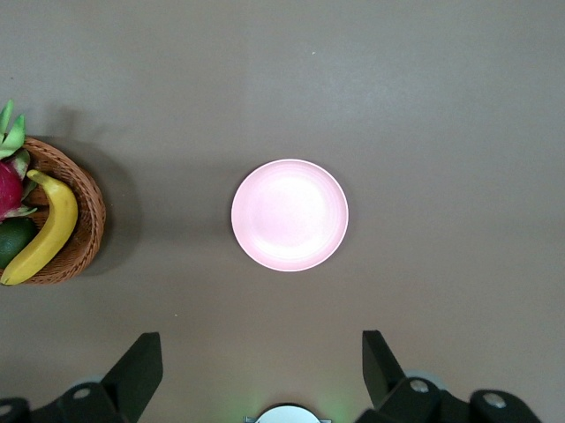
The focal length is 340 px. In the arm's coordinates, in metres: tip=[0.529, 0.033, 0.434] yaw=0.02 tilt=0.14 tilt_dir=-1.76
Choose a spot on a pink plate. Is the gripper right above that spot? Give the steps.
Pink plate: pixel (289, 207)
Spot straight below the gripper: (282, 186)
Offset right in the image ≈ 0.011 m
Offset up in the image ≈ -0.036 m
Image right, in the arm's axes = (cos(yaw), sin(yaw)) = (cos(0.02), sin(0.02)) = (1.000, 0.020)
Image up, in the arm's axes = (-sin(yaw), cos(yaw)) = (-0.020, 1.000)
Move = offset right * image right + offset up * image up = 0.011 * (1.000, 0.020) + (-0.036) * (-0.020, 1.000) = (0.012, -0.036) m
Goal = tip + move = (0.529, 0.033) + (0.012, -0.036) = (0.541, -0.003) m
Length of the move = sqrt(0.012^2 + (-0.036)^2) = 0.038 m
Lined up (within 0.02 m)? 0.038 >= 0.02, so no
